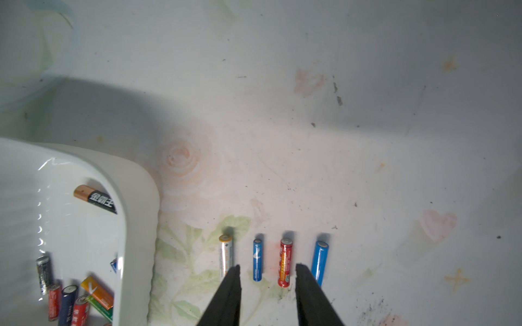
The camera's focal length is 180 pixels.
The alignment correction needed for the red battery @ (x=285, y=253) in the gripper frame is 2 cm right and 8 cm down.
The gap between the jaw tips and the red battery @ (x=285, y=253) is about 11 cm.
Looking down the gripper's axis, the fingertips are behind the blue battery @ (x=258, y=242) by 8 cm.
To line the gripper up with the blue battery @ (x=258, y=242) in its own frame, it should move 1 cm left and 7 cm down.
